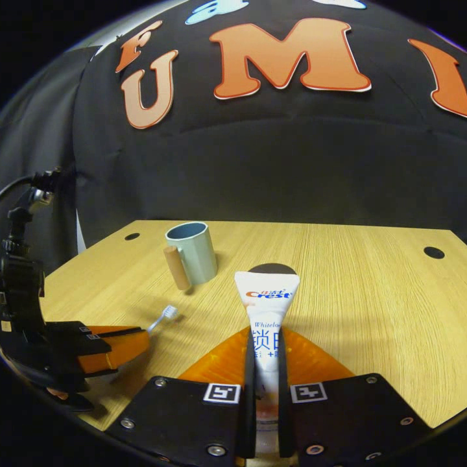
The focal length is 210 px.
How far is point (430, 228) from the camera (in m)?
0.43
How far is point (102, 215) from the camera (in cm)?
67.2
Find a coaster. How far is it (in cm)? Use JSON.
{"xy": [272, 268], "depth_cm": 37.9}
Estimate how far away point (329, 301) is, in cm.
28.7
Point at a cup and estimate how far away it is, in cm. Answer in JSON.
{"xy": [192, 251], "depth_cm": 32.0}
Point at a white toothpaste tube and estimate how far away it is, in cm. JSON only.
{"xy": [267, 311], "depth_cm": 14.4}
